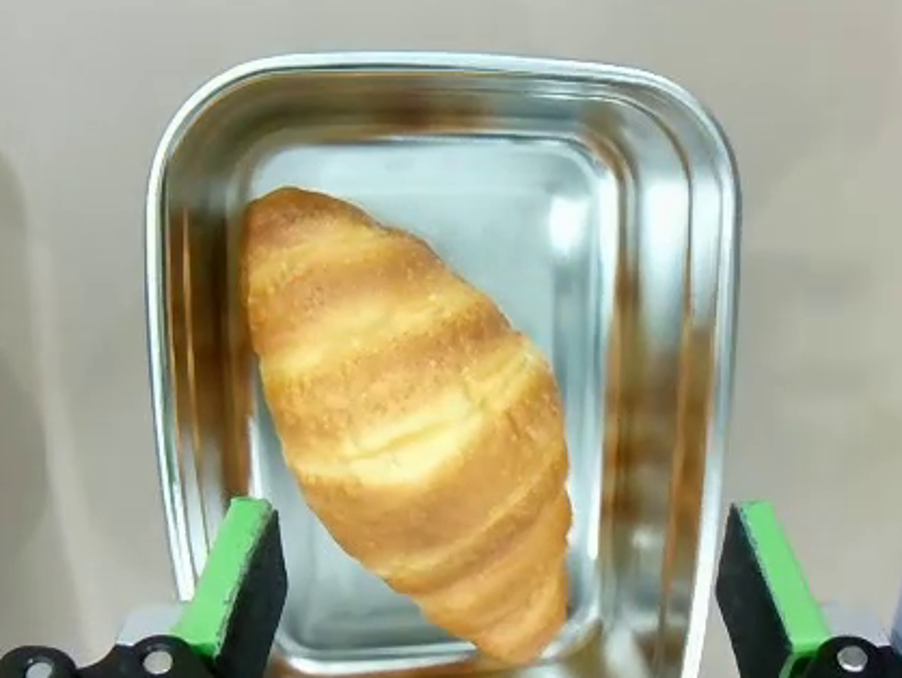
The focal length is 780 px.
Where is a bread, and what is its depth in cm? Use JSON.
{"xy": [411, 426], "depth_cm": 16.9}
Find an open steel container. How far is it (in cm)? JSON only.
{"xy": [695, 197], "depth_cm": 17.8}
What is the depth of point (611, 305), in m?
0.218
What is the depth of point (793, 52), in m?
0.224
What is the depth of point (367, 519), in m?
0.172
